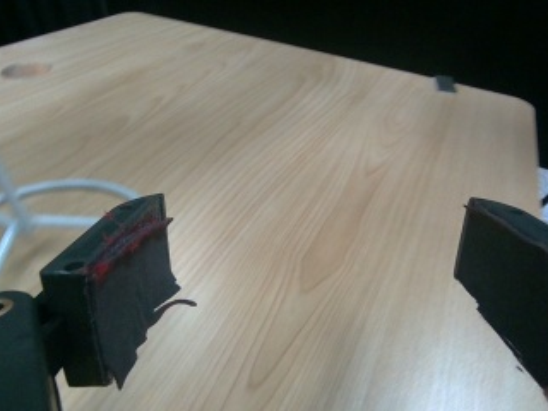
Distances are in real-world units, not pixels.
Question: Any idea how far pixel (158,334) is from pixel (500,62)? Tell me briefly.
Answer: Best guess: 1152 mm.

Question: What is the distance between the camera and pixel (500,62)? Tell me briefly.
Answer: It's 998 mm away.

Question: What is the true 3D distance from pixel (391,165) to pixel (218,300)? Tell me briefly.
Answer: The distance is about 187 mm.

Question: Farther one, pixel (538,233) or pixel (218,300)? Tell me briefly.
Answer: That's pixel (218,300).

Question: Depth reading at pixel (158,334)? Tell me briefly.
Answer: About 182 mm from the camera.

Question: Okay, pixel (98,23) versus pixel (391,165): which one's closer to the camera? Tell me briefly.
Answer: Going with pixel (391,165).

